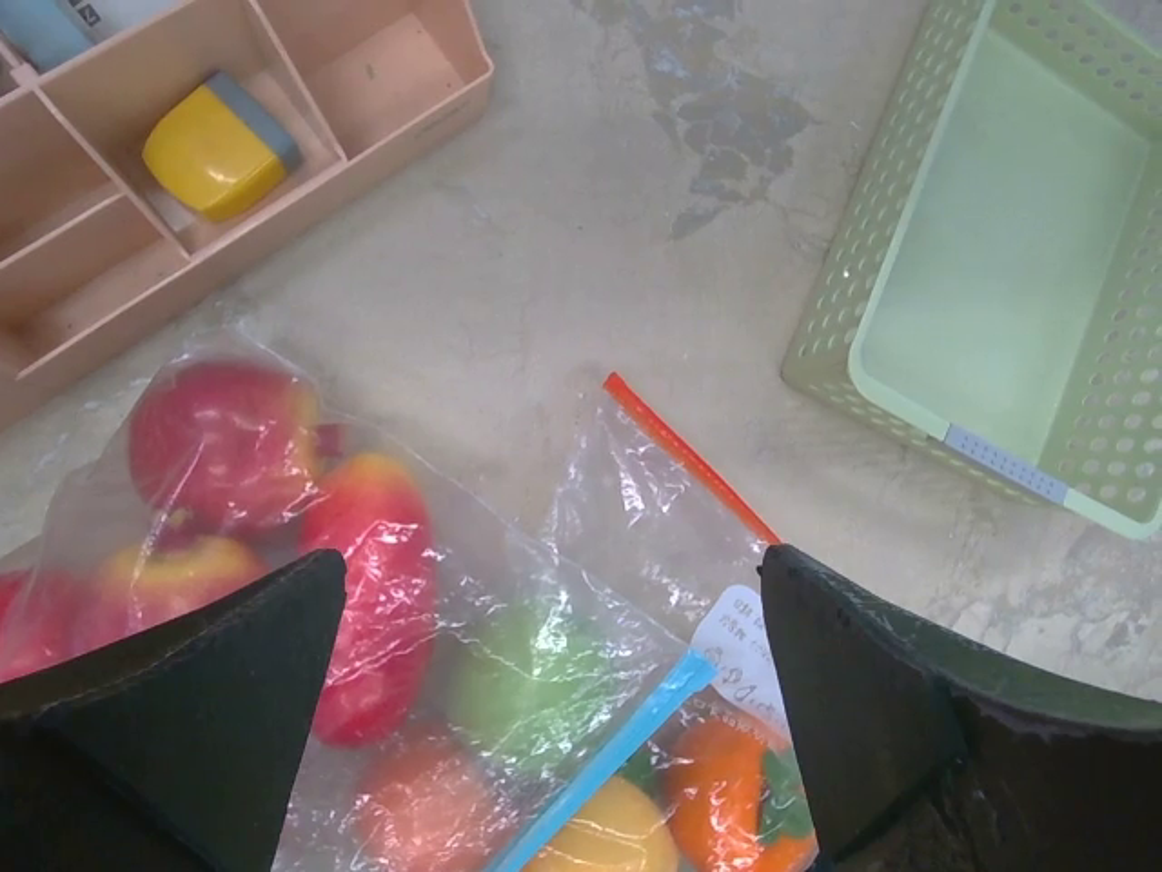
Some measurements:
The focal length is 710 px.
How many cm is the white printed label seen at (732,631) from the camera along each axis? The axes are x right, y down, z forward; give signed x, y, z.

[7.3, 9.6, 36.0]

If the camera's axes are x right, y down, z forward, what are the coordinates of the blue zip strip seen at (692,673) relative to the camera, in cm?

[4.3, 9.7, 29.8]

